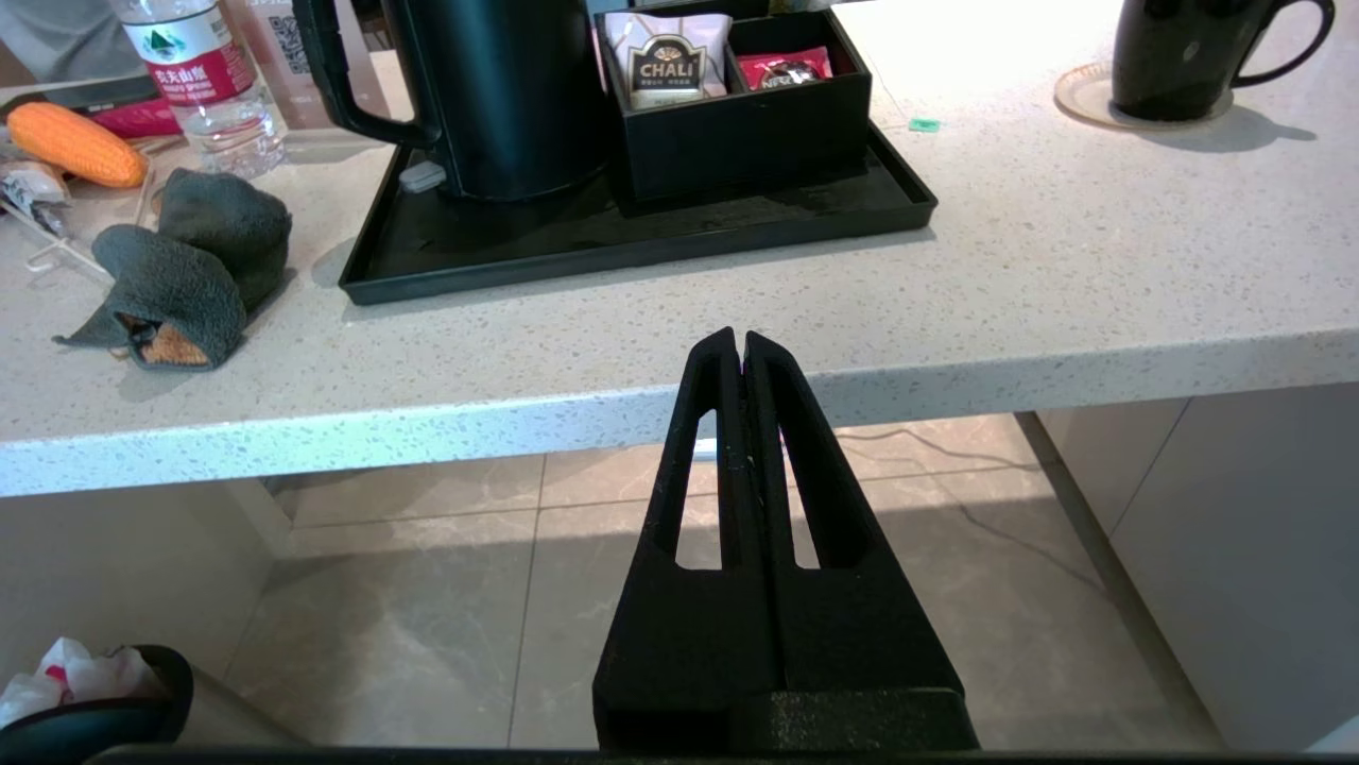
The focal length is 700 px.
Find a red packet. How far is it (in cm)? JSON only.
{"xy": [790, 65], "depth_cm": 49.3}
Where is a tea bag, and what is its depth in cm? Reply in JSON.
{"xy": [667, 49], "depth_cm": 46.8}
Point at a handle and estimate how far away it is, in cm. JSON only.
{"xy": [1248, 81], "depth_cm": 48.6}
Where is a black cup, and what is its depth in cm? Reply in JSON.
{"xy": [1186, 40], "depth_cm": 46.4}
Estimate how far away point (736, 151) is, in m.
0.460
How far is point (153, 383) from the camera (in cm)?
37.8
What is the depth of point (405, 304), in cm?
41.2
